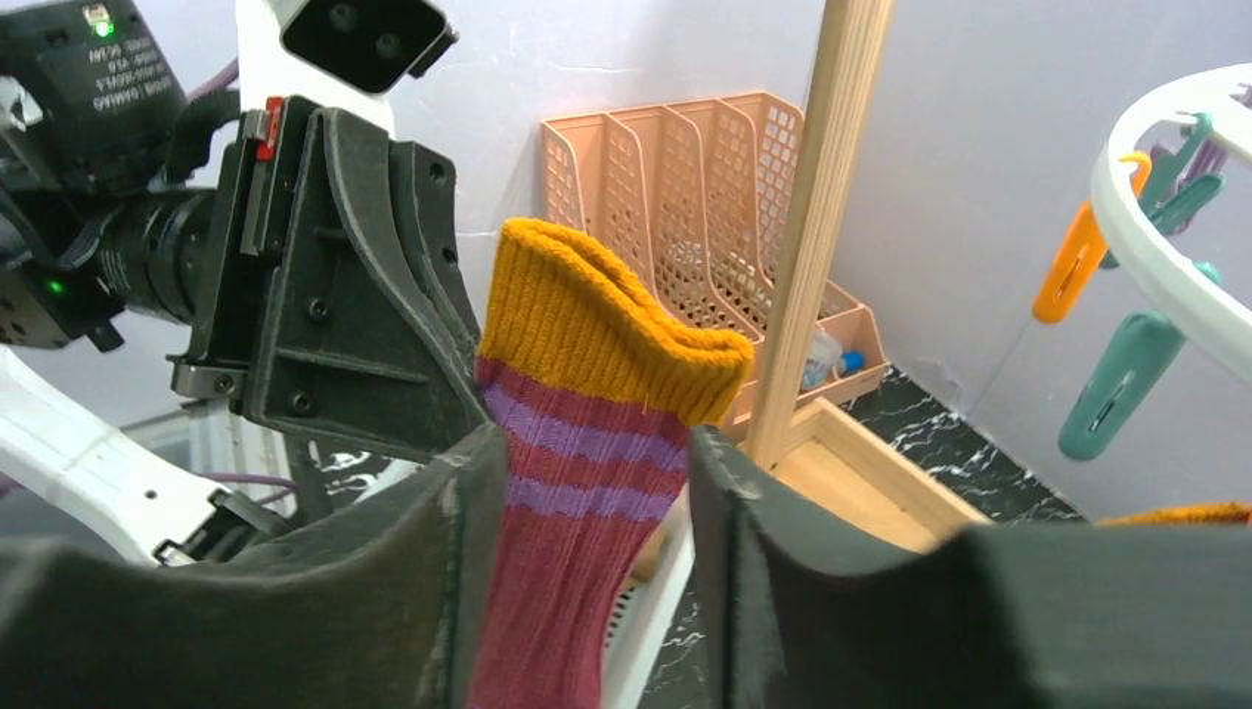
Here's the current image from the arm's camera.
> Let's figure out how wide the sock cuff located at (585, 333) is. Tell me briefly.
About 0.033 m, judging by the image.
> the sock cuff located at (585, 333) or the orange plastic clip nearer to camera
Tell me briefly.
The sock cuff is nearer.
